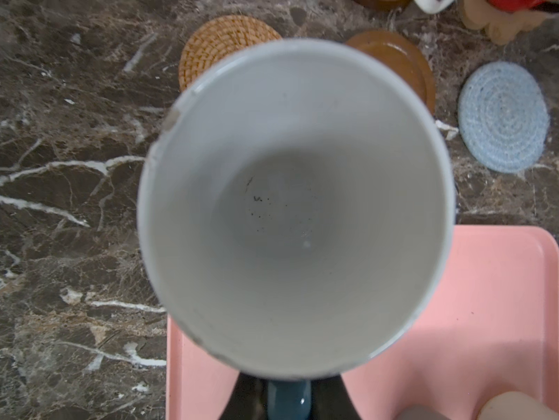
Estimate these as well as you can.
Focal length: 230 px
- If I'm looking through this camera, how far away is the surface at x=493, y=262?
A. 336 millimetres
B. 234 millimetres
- B.
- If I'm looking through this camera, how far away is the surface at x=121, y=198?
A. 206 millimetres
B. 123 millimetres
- A.
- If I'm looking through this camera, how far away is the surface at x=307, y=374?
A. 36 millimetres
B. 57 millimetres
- B.
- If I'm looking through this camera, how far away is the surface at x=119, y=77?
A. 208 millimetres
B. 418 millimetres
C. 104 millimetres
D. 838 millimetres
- A.
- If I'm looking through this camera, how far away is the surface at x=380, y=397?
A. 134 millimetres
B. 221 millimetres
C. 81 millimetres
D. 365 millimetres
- B.
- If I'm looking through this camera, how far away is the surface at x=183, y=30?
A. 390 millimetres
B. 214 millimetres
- B.
